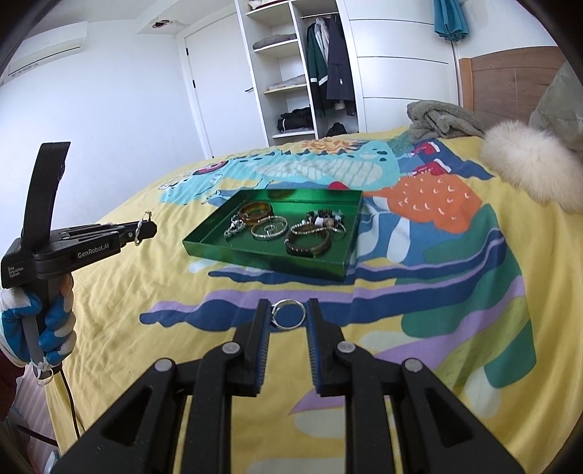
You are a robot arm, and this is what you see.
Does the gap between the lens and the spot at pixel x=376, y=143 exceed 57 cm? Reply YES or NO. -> YES
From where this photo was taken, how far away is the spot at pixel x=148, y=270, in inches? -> 15.6 in
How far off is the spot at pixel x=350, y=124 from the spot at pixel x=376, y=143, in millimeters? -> 950 mm
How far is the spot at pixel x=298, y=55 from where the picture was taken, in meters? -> 1.481 m
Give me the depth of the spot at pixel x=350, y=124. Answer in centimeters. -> 157.4 cm
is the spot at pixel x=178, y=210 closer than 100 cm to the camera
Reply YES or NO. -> YES
